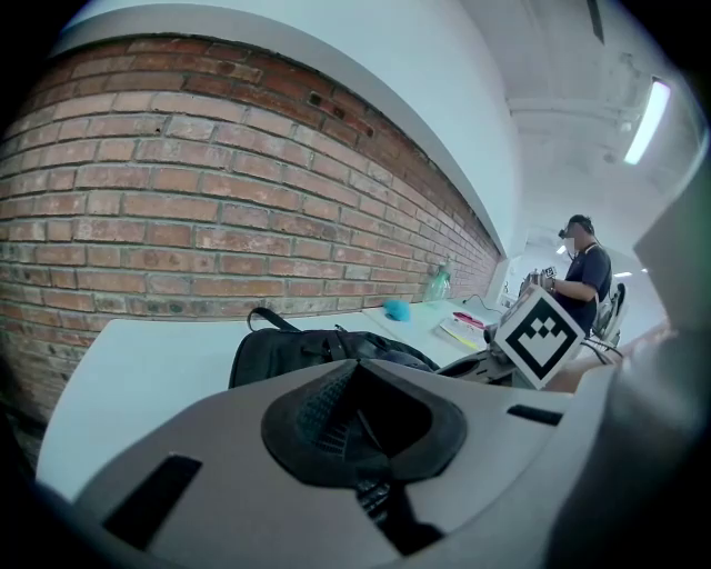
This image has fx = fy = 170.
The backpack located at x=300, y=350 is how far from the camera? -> The camera is 22.6 centimetres from the backpack located at x=300, y=350.
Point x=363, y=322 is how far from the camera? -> The camera is 58.0 centimetres from point x=363, y=322.
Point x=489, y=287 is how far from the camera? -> The camera is 234.6 centimetres from point x=489, y=287.
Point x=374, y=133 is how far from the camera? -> The camera is 43.9 centimetres from point x=374, y=133.
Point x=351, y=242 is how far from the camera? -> The camera is 53.7 centimetres from point x=351, y=242.
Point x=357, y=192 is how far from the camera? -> The camera is 48.6 centimetres from point x=357, y=192.
